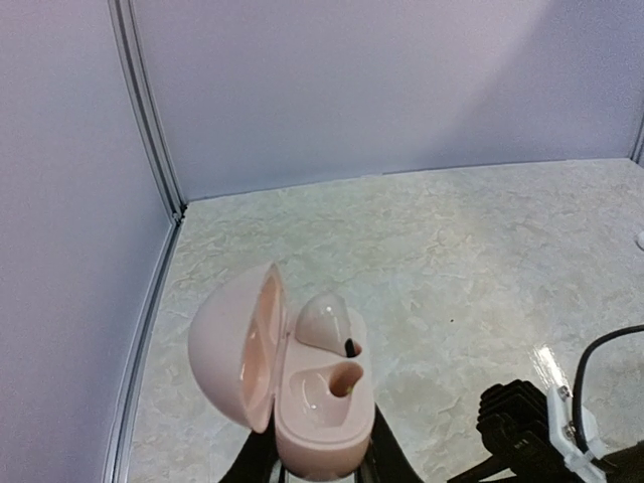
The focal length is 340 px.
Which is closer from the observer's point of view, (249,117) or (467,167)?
(249,117)

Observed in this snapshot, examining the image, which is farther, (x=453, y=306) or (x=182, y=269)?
(x=182, y=269)

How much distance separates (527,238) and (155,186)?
617 mm

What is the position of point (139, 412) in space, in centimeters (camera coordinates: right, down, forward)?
(-18.6, 18.1, 29.1)

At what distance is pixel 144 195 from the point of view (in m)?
0.513

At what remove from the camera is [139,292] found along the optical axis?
1.478 feet

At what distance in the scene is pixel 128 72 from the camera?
455 mm

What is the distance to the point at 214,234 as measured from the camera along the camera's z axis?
0.519 metres

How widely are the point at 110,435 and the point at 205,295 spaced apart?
214 mm

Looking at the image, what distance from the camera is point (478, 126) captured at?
0.603 m

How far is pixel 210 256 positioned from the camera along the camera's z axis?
0.479 metres

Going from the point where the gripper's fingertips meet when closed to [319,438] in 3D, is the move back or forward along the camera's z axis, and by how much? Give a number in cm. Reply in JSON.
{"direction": "back", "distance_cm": 3.5}

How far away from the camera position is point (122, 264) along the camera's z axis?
417 millimetres

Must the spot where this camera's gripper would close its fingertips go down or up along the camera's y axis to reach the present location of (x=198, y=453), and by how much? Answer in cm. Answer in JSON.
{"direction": "down", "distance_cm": 14.6}

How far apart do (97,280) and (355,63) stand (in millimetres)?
498

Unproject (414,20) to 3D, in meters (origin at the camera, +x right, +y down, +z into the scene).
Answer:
(0.158, -0.359, 0.475)

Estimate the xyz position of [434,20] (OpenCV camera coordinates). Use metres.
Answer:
(0.195, -0.365, 0.477)

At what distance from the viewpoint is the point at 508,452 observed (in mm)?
106

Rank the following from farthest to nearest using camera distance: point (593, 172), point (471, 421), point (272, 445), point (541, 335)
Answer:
point (593, 172) > point (541, 335) > point (471, 421) > point (272, 445)

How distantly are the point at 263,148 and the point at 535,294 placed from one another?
49.1cm

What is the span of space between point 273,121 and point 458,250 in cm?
36.6

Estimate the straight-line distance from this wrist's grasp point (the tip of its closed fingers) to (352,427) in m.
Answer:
0.037

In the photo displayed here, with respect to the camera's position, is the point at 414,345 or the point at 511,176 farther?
the point at 511,176

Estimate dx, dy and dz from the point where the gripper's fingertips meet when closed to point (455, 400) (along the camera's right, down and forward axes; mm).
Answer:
(128, 102, 188)

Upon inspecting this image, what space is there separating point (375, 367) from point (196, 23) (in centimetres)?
54.4

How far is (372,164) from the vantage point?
2.082ft

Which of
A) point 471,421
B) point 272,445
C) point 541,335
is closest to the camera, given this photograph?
point 272,445
